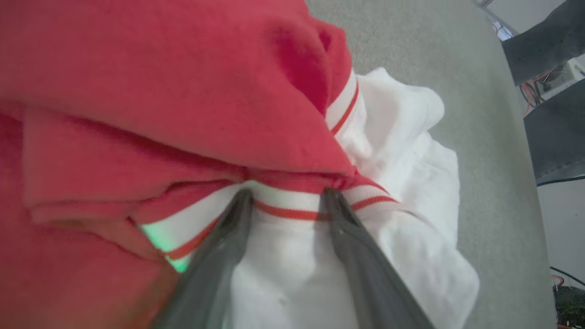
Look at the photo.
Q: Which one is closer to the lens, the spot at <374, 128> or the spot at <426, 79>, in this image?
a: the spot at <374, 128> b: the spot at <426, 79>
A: a
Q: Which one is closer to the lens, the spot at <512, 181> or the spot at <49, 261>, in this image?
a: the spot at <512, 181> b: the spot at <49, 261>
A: b
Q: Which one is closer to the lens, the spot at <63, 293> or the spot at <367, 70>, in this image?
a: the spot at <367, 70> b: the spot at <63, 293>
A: b
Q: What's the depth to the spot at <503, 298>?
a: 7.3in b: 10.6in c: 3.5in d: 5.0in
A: d
